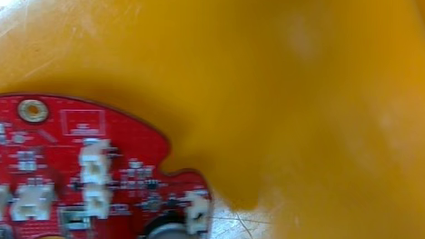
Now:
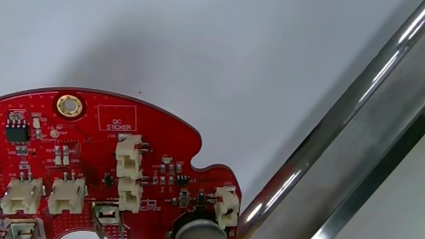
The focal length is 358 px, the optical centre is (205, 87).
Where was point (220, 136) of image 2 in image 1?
out of view
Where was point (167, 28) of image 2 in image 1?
out of view
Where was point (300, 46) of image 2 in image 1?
out of view
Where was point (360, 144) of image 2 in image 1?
out of view
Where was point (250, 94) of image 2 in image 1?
out of view
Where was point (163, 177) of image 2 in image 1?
moved
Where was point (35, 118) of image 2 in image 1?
moved
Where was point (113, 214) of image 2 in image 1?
moved
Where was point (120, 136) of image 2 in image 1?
moved
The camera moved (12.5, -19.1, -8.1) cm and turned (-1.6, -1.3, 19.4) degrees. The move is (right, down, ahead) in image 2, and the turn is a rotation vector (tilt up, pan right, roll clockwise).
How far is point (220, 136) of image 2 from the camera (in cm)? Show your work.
In image 1: out of view, so can't triangulate
Estimated depth ≈ 17.0 cm
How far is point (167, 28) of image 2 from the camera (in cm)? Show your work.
In image 1: out of view, so can't triangulate
Estimated depth ≈ 15.2 cm
